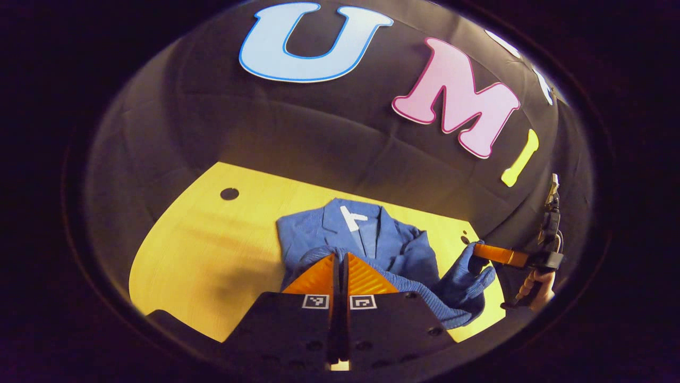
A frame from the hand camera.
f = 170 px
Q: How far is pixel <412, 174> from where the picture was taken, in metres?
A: Close to 0.459 m.
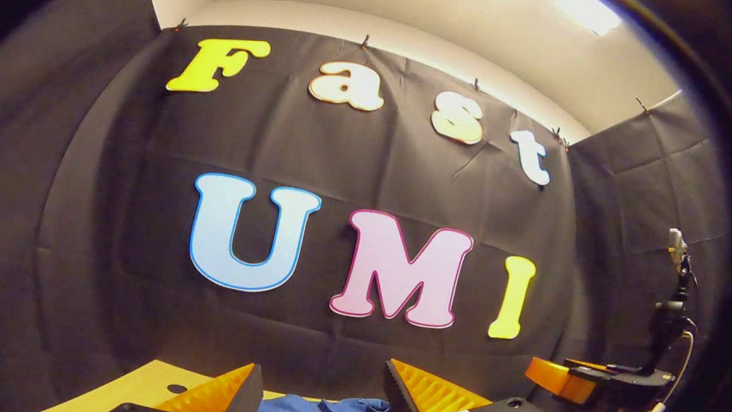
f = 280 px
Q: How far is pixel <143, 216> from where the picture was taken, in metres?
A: Close to 0.472 m.
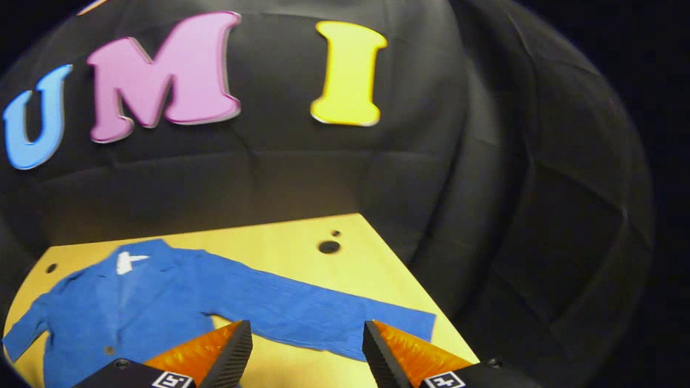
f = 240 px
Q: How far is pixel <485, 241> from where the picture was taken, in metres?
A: Close to 0.636 m.
